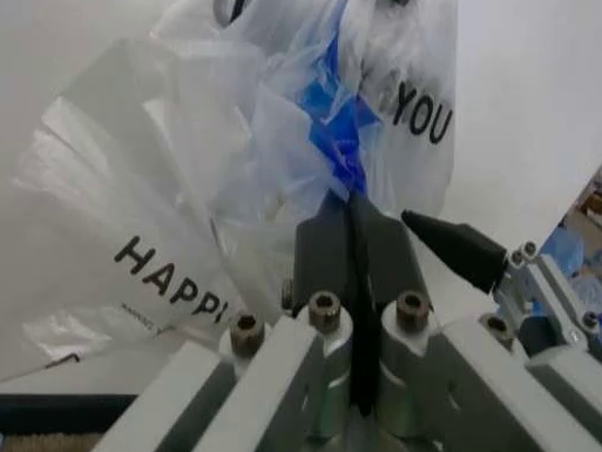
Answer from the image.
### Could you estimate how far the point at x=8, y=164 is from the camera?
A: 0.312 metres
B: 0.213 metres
A: 0.312 metres

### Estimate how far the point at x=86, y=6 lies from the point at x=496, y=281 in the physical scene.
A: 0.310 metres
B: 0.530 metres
A: 0.310 metres

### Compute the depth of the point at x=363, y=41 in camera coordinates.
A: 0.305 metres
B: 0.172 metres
A: 0.305 metres

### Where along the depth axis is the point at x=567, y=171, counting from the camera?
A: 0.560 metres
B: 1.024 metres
A: 0.560 metres

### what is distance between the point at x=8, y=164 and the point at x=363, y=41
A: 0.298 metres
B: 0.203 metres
A: 0.298 metres

